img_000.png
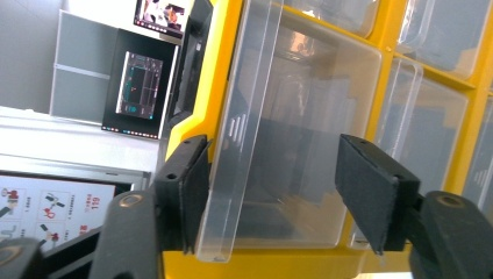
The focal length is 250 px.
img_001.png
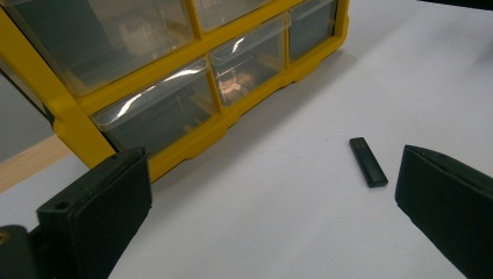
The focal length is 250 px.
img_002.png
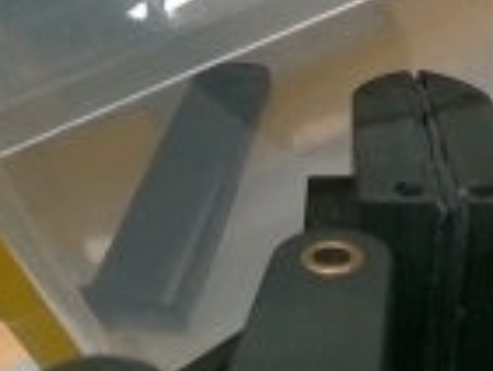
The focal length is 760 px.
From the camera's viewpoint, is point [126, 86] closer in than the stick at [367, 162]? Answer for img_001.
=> Yes.
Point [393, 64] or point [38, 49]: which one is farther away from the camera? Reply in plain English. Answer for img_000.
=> point [38, 49]
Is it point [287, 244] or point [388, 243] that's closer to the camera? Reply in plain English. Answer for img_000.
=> It's point [388, 243].
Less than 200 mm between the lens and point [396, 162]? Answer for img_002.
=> Yes.
